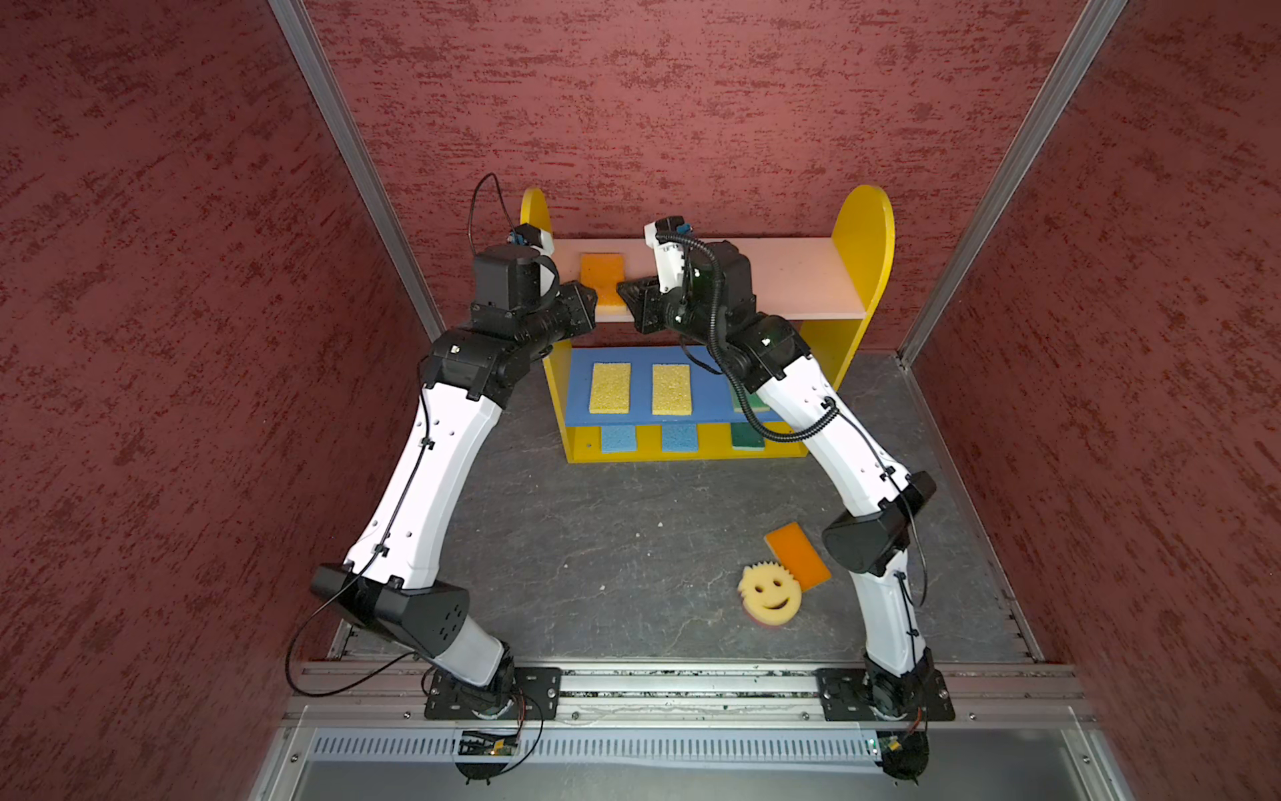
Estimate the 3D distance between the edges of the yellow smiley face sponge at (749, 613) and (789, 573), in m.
0.097
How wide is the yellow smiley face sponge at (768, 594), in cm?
10.8
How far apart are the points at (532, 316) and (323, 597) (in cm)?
33.0
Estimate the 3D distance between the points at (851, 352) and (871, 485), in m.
0.345
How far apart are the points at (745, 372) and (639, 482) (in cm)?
51.8
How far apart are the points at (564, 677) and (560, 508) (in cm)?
29.9
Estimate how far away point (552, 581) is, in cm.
86.6
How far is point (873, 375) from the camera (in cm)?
119.9
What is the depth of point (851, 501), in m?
0.541
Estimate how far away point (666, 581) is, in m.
0.869
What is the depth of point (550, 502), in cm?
96.6
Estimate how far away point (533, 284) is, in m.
0.510
